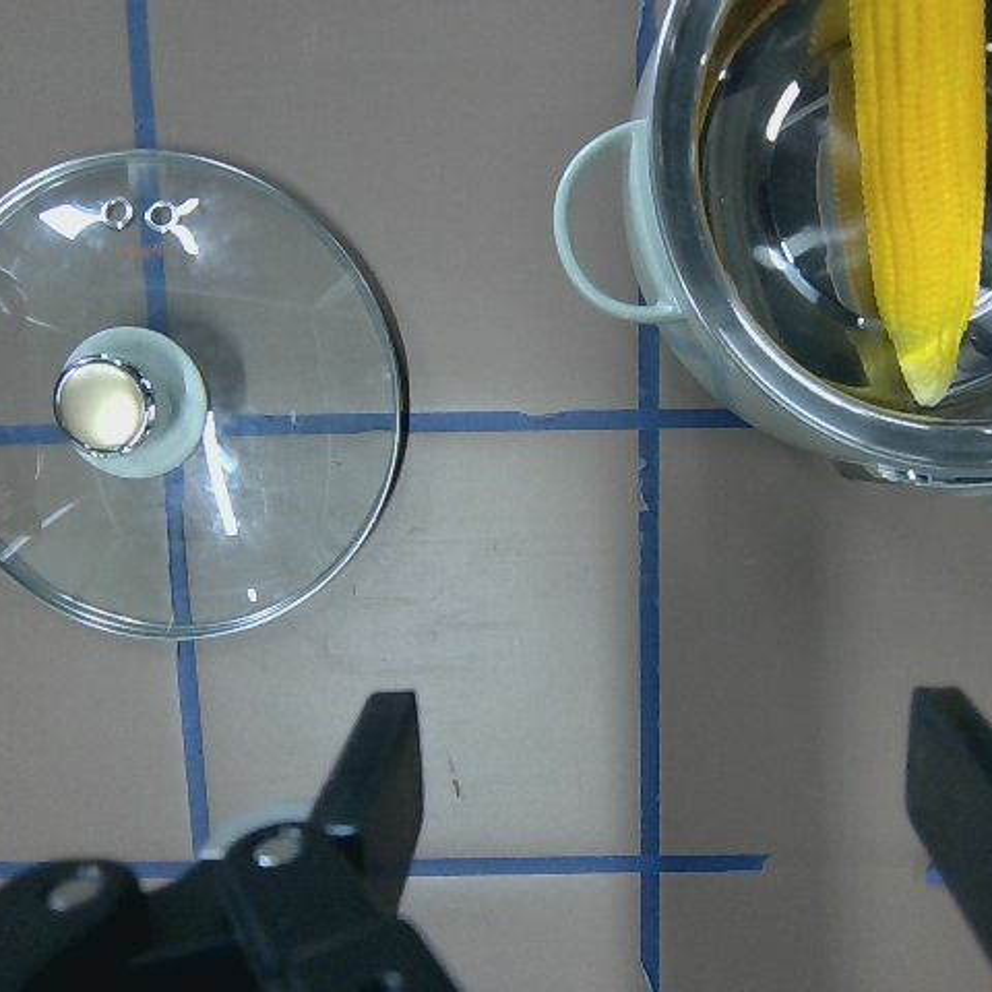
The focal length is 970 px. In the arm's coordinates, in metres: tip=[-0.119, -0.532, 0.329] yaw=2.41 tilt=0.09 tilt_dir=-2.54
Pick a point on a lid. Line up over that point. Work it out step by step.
Lid: at (168, 408)
Going straight down, the gripper lands at: (621, 489)
Error right in the image ≈ -0.201 m
Error up in the image ≈ 0.046 m
Image right, in the arm's axes = (cos(yaw), sin(yaw)) = (cos(2.41), sin(2.41)) = (-0.744, 0.668)
Image up, in the arm's axes = (-sin(yaw), cos(yaw)) = (-0.668, -0.744)
Move = error right × image right + error up × image up = -0.201 × (-0.744, 0.668) + 0.046 × (-0.668, -0.744) = (0.119, -0.168) m
New position = tip + move = (-0.119, -0.532) + (0.119, -0.168) = (0.000, -0.700) m
Distance to move = √(0.119² + (-0.168)²) = 0.206 m
Lined up before the move (within 0.02 m)? 0.206 ≥ 0.02, so no
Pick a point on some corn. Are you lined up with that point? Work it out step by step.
Corn: at (920, 56)
Going straight down, the gripper lands at: (621, 489)
Error right in the image ≈ 0.113 m
Error up in the image ≈ 0.175 m
Image right, in the arm's axes = (cos(yaw), sin(yaw)) = (cos(2.41), sin(2.41)) = (-0.744, 0.668)
Image up, in the arm's axes = (-sin(yaw), cos(yaw)) = (-0.668, -0.744)
Move = error right × image right + error up × image up = 0.113 × (-0.744, 0.668) + 0.175 × (-0.668, -0.744) = (-0.201, -0.055) m
New position = tip + move = (-0.119, -0.532) + (-0.201, -0.055) = (-0.320, -0.587) m
Distance to move = √((-0.201)² + (-0.055)²) = 0.208 m
Lined up (within 0.02 m)? 0.208 ≥ 0.02, so no
